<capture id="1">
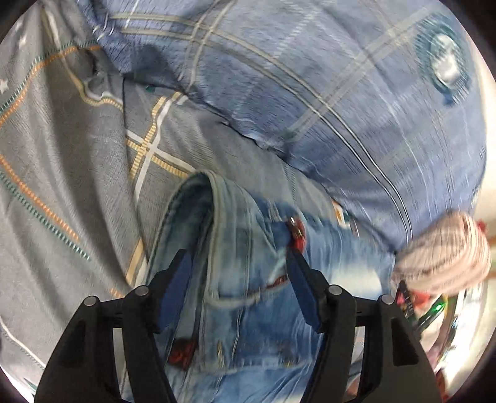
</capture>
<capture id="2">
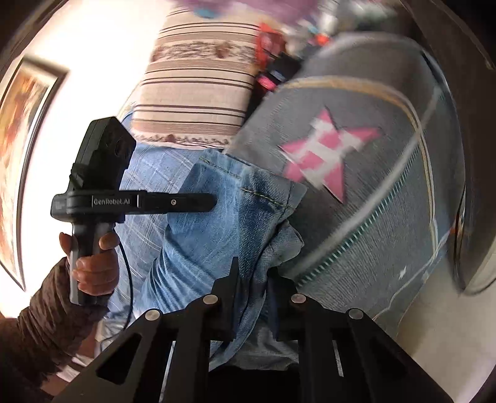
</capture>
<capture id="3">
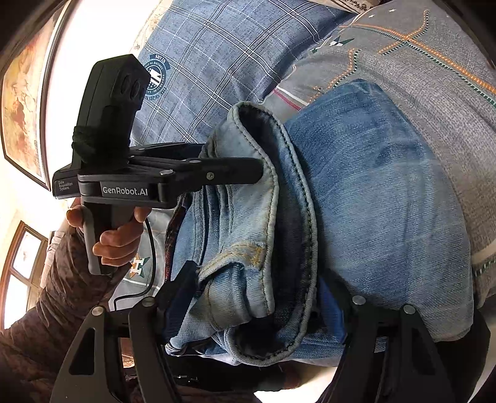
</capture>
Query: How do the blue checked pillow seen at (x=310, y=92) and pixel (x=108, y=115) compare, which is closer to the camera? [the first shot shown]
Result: pixel (x=108, y=115)
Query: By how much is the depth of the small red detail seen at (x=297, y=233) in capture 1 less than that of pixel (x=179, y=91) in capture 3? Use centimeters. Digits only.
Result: 25.6
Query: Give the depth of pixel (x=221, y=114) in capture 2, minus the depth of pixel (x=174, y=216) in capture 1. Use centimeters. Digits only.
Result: 28.3
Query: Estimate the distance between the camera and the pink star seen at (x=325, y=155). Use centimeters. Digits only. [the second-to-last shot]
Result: 14.4
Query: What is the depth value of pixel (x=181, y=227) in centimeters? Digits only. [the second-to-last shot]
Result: 16.8
